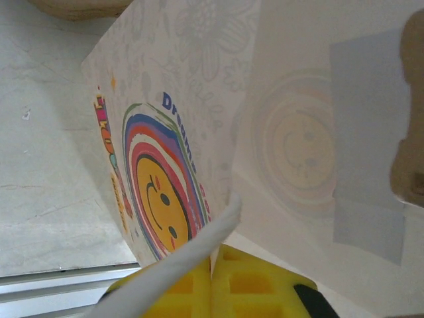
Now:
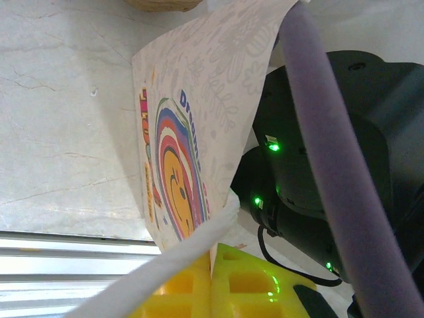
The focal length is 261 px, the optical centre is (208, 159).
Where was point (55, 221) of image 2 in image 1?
[0, 263]
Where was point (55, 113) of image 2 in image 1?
out of view
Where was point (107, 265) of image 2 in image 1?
[70, 299]
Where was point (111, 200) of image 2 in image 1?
[65, 229]
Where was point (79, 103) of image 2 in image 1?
[10, 129]
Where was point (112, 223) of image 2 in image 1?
[69, 253]
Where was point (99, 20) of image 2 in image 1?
[20, 34]
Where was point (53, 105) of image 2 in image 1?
out of view
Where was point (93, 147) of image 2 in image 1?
[34, 175]
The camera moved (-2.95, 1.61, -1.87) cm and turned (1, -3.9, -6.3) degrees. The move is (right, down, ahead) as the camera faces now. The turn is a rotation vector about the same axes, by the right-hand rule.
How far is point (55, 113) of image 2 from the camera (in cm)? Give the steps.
Match in image 1: out of view, so can't triangulate
Depth: about 26.8 cm
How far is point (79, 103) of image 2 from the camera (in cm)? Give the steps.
Match in image 1: (10, 129)
Lens distortion: small
Corrected for the turn = (10, 129) rotated by (-1, 3.9, 6.3) degrees = (41, 115)
Parallax in x = 41 - 79 = -38 px
Pixels from centre = 41 - 208 = -167 px
Depth = (focal length * move right - pixels from centre * move ahead) / parallax = (261 * (-2.95) - (-167) * (-1.87)) / (-38) = (-769.95 - 312.29) / (-38) = -1082.24 / (-38) = 28.5 cm
